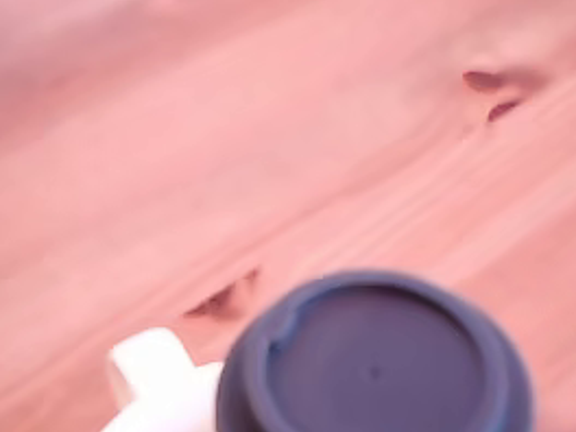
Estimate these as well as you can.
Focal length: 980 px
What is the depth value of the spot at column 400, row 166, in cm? About 35.4 centimeters
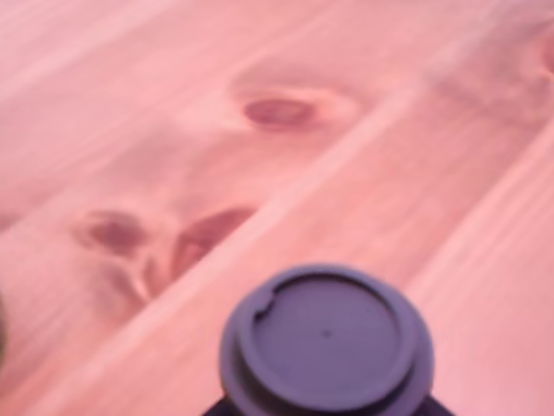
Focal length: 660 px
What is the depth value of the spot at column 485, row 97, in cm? About 21.8 centimeters
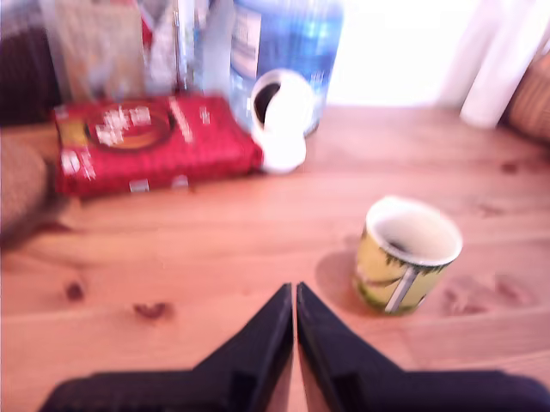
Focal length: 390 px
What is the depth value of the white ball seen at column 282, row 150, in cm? About 49.8 centimeters
